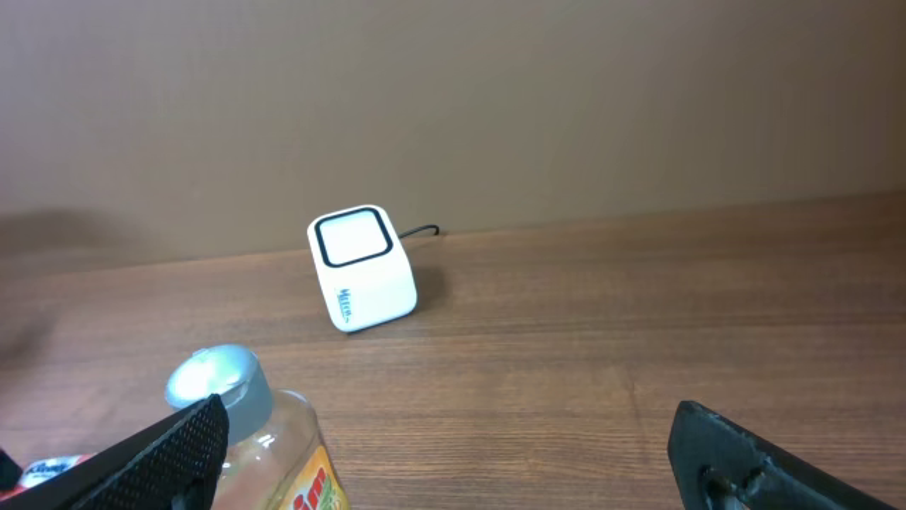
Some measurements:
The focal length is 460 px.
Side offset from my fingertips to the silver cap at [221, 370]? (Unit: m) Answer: left 0.080
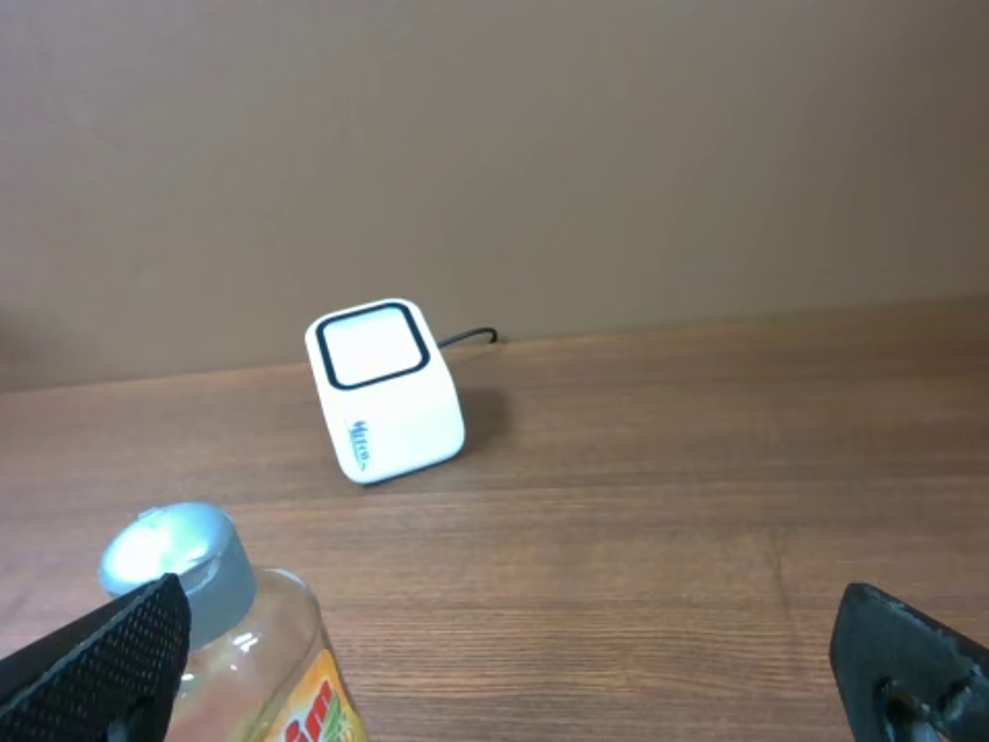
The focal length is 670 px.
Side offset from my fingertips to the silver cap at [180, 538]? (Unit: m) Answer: left 0.080
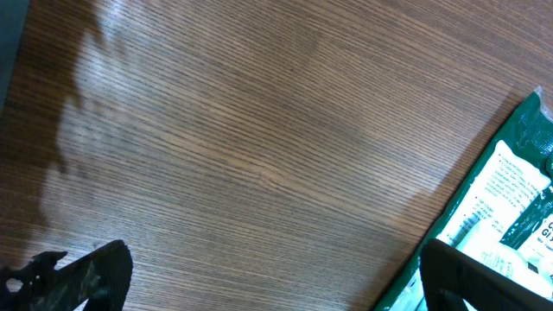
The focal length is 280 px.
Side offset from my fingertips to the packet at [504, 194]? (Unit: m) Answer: right 0.165
